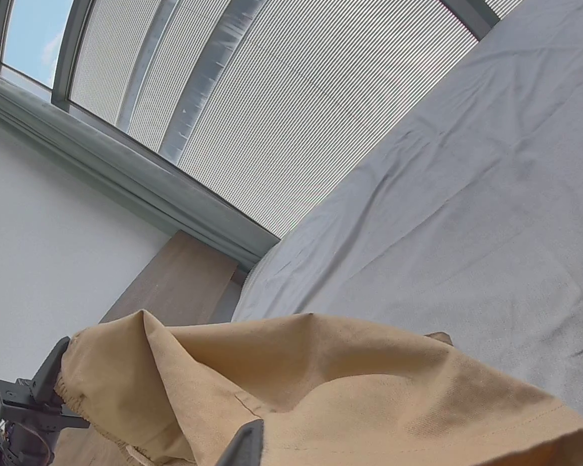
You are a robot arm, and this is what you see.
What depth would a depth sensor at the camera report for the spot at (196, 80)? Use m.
1.135 m.
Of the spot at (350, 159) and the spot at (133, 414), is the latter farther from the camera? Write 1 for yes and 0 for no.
0
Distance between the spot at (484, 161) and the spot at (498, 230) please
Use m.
0.163 m.
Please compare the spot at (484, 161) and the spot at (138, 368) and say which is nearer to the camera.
The spot at (138, 368).
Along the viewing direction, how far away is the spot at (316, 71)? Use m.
1.048 m.
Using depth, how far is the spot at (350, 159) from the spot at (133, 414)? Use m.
1.222 m.
